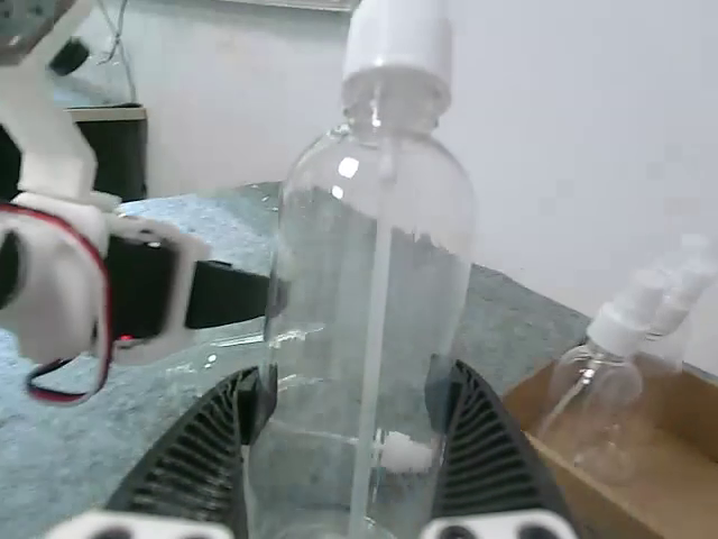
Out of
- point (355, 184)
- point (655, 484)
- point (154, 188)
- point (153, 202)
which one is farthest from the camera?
point (154, 188)

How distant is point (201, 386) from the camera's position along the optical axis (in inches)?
13.88

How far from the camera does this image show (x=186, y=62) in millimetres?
1044

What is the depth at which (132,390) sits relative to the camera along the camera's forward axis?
34.3cm

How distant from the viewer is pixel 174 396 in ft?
1.118

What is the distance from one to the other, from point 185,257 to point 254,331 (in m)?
0.263

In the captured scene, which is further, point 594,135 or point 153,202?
point 153,202

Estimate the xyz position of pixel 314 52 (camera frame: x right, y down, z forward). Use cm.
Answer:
(-8.1, -31.9, 74.4)

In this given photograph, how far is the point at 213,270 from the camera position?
0.589 feet

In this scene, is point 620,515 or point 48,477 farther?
point 48,477

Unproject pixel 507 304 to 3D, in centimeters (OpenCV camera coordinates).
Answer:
(14.0, 3.5, 51.6)

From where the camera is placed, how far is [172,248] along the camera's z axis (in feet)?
0.539

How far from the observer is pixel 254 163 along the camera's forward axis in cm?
94.1

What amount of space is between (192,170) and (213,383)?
89.6cm

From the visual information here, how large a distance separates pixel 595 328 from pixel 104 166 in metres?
1.354

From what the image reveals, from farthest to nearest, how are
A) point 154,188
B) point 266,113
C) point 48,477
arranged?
point 154,188 > point 266,113 > point 48,477

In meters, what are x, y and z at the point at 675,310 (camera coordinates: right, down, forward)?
(0.157, 0.021, 0.260)

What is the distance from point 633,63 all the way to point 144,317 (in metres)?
0.448

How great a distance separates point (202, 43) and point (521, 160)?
0.733m

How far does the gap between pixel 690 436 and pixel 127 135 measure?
1348 millimetres

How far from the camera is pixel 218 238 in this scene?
1.947 feet

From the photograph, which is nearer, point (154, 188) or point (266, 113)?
point (266, 113)

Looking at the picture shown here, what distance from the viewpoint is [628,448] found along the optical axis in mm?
339
